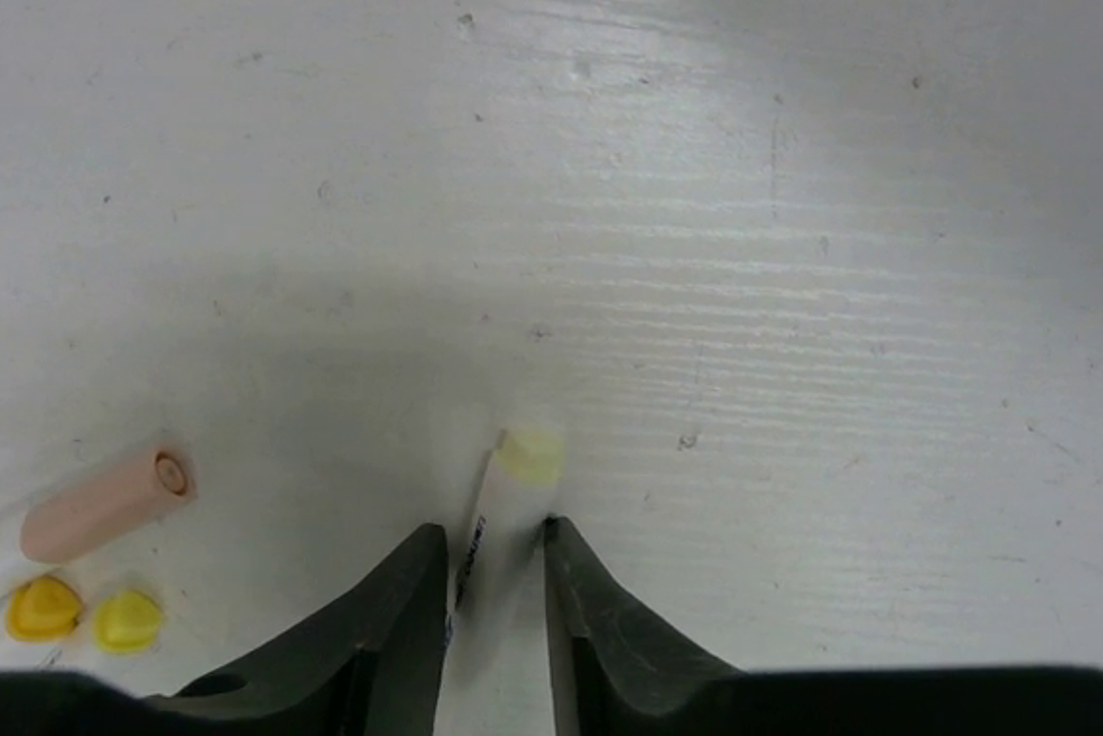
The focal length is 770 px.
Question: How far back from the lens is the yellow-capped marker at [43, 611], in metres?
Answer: About 0.149 m

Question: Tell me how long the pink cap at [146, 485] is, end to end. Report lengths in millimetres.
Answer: About 37 mm

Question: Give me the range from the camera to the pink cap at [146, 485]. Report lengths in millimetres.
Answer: About 140 mm

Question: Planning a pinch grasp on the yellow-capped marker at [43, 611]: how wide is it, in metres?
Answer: About 0.013 m

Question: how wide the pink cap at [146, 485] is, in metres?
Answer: About 0.012 m

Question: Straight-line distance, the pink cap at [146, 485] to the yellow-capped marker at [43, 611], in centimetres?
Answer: About 3.7 cm

